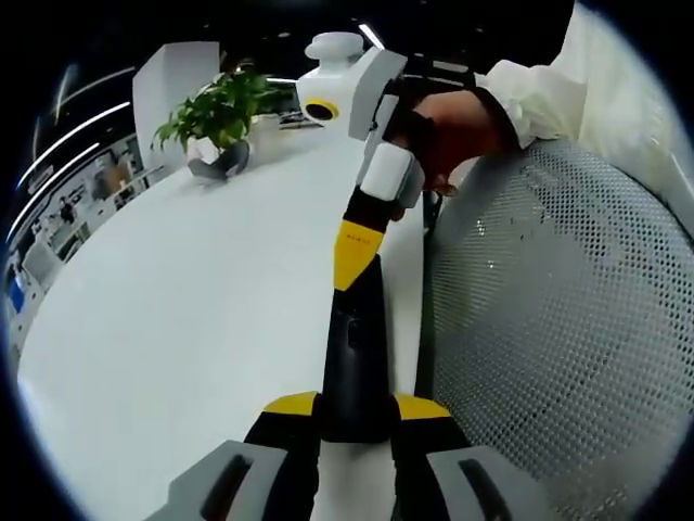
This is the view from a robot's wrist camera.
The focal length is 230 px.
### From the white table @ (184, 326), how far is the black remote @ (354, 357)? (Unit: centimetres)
I'd say 15.8cm.

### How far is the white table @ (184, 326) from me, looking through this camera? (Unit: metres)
Looks like 0.158m.

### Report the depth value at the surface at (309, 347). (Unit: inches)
Maybe 5.9in.

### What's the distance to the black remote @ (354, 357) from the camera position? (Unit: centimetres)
Depth: 11.6cm.

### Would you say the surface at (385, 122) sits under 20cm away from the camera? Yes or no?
yes

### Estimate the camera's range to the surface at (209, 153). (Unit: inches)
About 18.8in.

